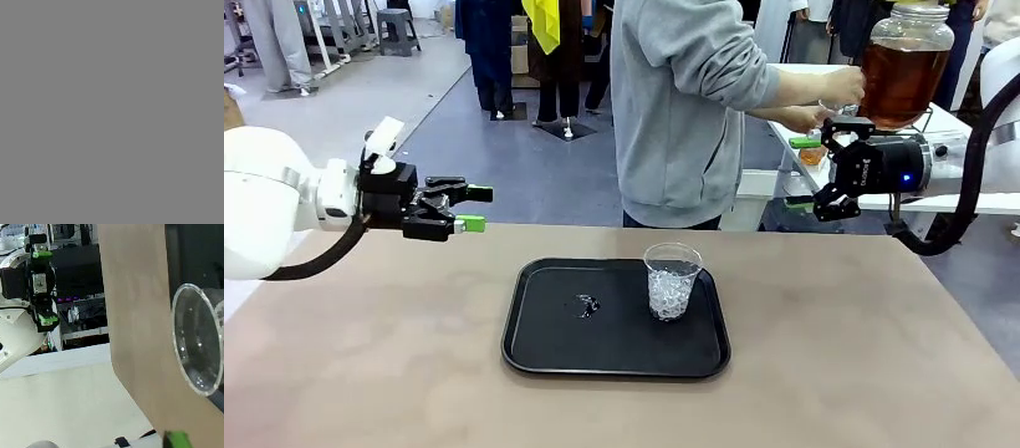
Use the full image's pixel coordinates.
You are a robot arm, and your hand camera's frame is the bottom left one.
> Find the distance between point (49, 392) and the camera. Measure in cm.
About 194.8cm.
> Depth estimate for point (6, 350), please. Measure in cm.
About 79.4cm.
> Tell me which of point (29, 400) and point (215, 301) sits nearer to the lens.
Point (215, 301).
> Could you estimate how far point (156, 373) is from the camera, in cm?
About 75.2cm.
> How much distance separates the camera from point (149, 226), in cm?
About 66.5cm.
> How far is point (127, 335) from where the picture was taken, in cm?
About 89.4cm.
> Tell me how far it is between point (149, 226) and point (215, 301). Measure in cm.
About 38.4cm.
